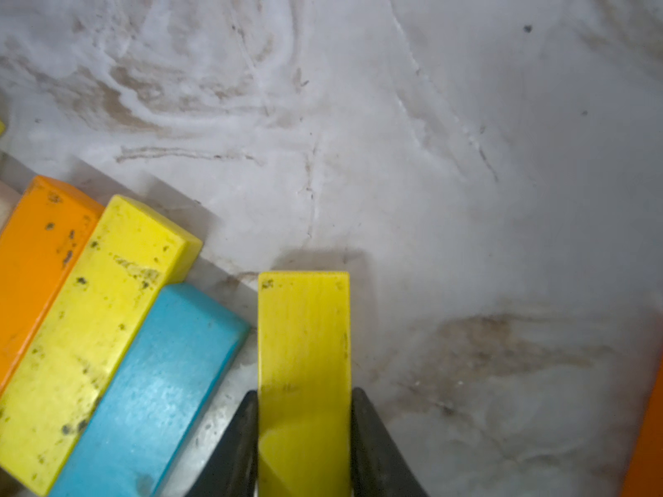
Prompt: Give me the depth of the spot at pixel (282, 415). Measure in centimeters. A rough figure will do. Format: JSON
Response: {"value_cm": 8}

Prompt: Which is the closer of the two, the spot at pixel (272, 426) or the spot at pixel (572, 78)? Format: JSON
Response: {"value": "spot at pixel (272, 426)"}

Prompt: Determine whether the spot at pixel (597, 355) is positioned farther from the camera than the spot at pixel (136, 470). Format: JSON
Response: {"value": true}

Prompt: Depth to the spot at pixel (635, 33), please. Measure in centimeters. A rough figure will do. Format: JSON
Response: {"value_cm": 11}

